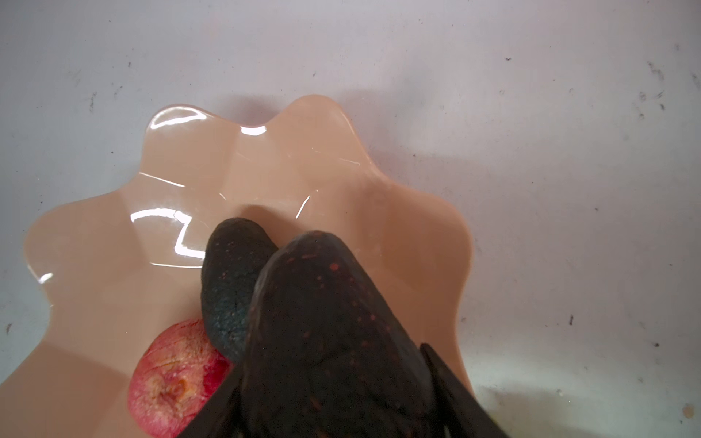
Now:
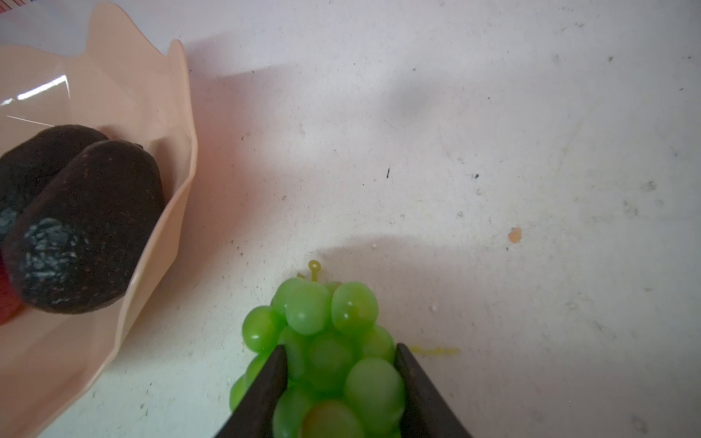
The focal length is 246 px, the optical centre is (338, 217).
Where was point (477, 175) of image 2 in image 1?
[656, 344]
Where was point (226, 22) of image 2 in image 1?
[373, 74]
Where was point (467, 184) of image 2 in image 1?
[648, 351]
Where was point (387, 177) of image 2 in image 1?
[570, 324]
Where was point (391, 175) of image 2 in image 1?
[575, 323]
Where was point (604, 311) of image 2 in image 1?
out of view
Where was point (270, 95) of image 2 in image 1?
[439, 194]
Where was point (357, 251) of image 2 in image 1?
[542, 394]
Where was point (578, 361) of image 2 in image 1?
out of view
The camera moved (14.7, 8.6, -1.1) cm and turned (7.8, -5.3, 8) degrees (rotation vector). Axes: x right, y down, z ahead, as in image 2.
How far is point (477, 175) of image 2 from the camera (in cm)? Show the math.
In image 1: (656, 344)
Lens distortion: small, but non-square pixels can throw off triangulation
Depth ≈ 13.8 cm
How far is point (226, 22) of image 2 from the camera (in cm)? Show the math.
In image 1: (373, 74)
Lens distortion: small, but non-square pixels can throw off triangulation
Depth ≈ 24.2 cm
